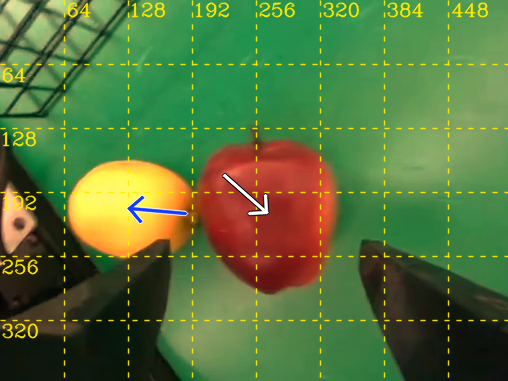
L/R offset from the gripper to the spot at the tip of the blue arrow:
6.6 cm left
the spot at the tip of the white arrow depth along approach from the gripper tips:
4.0 cm
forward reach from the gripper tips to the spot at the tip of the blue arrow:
6.9 cm
